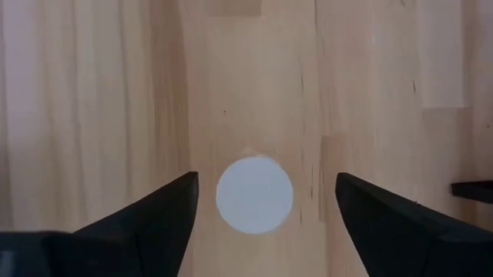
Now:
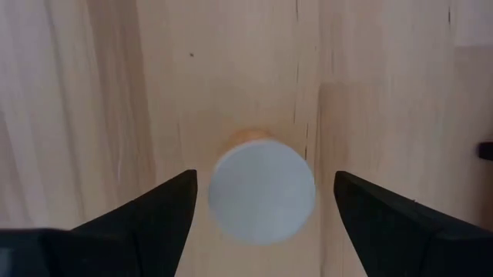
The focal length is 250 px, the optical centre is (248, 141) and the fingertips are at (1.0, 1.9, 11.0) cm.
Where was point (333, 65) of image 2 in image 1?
[331, 120]
